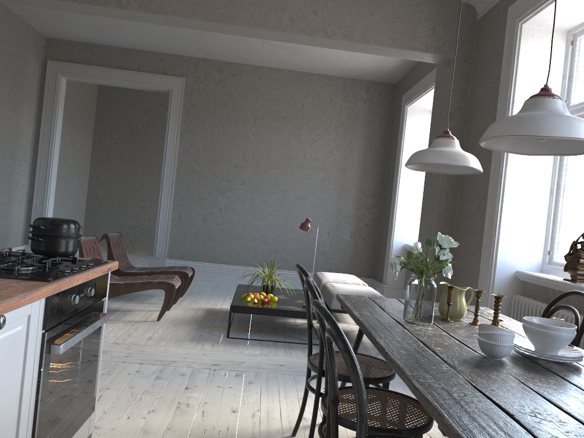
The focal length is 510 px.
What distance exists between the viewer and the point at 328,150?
7680mm

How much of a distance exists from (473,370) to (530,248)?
8.47 ft

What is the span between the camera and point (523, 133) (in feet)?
4.89

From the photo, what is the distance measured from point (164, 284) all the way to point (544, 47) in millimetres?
3840

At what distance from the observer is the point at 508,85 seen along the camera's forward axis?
12.8ft

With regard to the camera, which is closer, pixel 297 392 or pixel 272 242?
pixel 297 392

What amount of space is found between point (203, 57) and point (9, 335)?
665 cm

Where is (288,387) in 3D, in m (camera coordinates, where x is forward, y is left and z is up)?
(3.36, 0.17, -1.12)

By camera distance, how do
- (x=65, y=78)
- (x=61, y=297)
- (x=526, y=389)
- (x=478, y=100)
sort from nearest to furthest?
(x=526, y=389) → (x=61, y=297) → (x=478, y=100) → (x=65, y=78)

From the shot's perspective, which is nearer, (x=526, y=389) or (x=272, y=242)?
(x=526, y=389)

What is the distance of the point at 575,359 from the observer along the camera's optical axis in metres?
1.73

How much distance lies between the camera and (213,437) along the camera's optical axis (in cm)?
252

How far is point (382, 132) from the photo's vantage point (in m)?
7.76

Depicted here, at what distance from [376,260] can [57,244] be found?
20.2ft

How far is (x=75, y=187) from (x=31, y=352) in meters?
8.26

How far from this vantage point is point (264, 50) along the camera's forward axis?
681 cm

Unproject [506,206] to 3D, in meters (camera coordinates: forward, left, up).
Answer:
(3.84, -1.46, 0.10)

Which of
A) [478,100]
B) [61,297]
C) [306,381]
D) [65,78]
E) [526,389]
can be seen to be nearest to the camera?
[526,389]

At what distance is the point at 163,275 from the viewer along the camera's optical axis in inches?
207

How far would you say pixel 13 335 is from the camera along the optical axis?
1.43m

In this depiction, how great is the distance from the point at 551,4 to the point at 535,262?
1849mm

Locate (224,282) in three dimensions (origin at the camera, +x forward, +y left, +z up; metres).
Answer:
(7.54, 1.33, -0.95)
